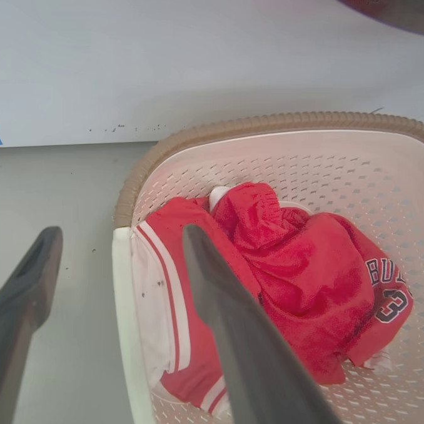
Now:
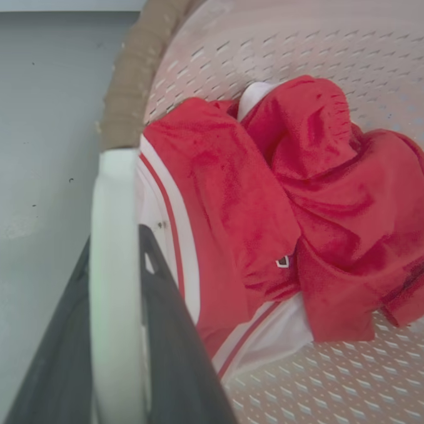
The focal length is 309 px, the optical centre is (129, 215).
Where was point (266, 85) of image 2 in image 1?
[225, 188]
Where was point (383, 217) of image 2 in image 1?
[321, 275]
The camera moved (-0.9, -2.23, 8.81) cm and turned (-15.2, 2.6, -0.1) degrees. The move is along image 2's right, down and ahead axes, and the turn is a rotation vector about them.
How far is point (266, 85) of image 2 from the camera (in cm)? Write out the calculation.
Same point in image 1: (225, 188)
Lens distortion: small
Without the rotation = (225, 188) rotated by (15.2, -2.6, 0.1) degrees = (215, 102)
Disparity in x = 215 - 266 = -51 px
Pixels from centre = 215 - 129 = 86 px
Depth = (focal length × move right - pixels from centre × move ahead) / disparity = (309 × (-0.9) - 86 × 8.81) / (-51) = (-278.1 - 757.66) / (-51) = -1035.76 / (-51) = 20.3 cm
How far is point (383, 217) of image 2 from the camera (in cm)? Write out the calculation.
Same point in image 1: (321, 275)
Lens distortion: too large to triangulate
Depth ≈ 20.4 cm
